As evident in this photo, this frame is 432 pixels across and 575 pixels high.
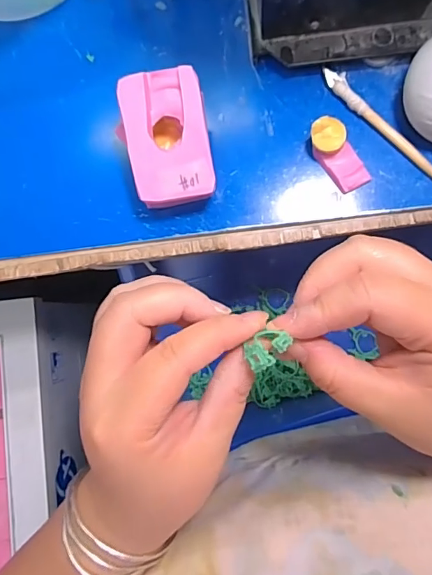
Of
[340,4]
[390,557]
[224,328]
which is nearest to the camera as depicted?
[224,328]

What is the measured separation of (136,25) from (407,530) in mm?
335

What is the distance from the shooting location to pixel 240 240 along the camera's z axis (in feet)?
0.96

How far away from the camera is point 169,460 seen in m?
0.19

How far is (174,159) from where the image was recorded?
0.26 metres

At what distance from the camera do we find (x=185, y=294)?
0.20m

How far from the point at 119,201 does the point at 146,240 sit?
3.0 centimetres

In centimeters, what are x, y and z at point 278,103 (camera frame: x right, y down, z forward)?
(4.1, -12.0, 29.3)

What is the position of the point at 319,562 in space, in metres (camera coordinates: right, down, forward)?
(0.050, 0.131, 0.222)

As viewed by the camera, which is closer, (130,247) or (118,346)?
(118,346)

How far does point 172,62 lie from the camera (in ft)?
0.99

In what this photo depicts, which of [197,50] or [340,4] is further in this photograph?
[197,50]

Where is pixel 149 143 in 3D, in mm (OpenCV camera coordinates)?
(-38, -83, 261)

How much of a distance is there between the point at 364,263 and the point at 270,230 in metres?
0.12

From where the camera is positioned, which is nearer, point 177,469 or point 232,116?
point 177,469

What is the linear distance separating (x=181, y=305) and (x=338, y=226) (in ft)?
0.46

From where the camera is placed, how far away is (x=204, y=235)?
0.29 meters

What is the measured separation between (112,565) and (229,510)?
0.07 m

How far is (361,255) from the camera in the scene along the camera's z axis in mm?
185

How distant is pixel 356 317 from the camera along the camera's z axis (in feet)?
0.56

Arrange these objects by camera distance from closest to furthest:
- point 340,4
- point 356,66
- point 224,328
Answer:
1. point 224,328
2. point 340,4
3. point 356,66

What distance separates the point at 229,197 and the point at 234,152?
0.097 feet

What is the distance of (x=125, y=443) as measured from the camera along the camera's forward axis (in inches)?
6.94
